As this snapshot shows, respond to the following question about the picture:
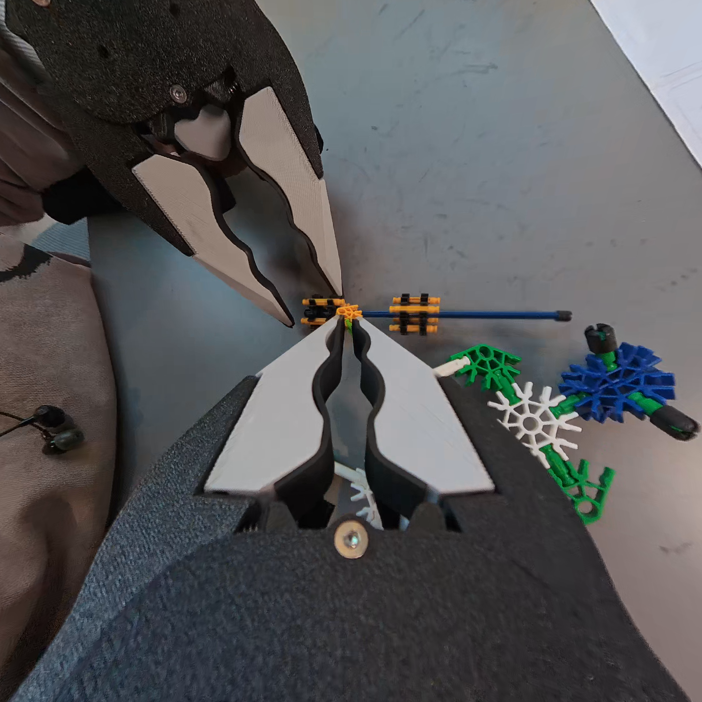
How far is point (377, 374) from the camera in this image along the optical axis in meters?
0.10

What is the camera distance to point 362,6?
0.22 metres

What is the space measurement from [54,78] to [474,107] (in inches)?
8.19

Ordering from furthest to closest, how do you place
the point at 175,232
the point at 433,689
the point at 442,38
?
the point at 442,38 > the point at 175,232 > the point at 433,689

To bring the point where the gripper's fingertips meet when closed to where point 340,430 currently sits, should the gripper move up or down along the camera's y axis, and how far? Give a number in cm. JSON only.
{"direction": "down", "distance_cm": 6.2}

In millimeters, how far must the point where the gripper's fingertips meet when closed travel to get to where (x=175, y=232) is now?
95

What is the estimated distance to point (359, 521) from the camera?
0.06 metres

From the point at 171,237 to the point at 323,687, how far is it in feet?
0.54

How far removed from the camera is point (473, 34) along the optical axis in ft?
0.63

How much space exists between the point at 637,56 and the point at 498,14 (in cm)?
8.7

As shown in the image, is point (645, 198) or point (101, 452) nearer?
point (645, 198)

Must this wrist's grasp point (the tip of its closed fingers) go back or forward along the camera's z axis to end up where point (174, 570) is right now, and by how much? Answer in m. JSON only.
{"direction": "back", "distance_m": 0.105}

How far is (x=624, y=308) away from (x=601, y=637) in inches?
6.12

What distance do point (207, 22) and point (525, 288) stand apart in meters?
0.18

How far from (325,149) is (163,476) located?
0.742 ft

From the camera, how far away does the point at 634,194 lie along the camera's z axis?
15.3 centimetres

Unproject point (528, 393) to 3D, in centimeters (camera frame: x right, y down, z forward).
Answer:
(8.2, 2.0, 13.5)

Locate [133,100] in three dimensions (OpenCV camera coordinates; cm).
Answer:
(-8.5, -9.8, 11.5)

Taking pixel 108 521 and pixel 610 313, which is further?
pixel 108 521

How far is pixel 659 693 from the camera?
1.57 inches

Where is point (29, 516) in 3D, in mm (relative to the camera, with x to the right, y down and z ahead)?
(-177, 91, 162)

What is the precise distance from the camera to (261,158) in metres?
0.14

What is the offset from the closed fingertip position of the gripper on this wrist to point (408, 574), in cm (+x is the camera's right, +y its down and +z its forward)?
(0.9, 5.0, -10.5)

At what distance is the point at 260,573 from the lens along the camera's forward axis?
0.156ft

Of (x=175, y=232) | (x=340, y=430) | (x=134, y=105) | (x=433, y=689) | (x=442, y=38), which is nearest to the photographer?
(x=433, y=689)

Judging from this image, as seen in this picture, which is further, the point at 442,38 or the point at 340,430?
the point at 442,38

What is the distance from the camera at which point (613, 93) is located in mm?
163
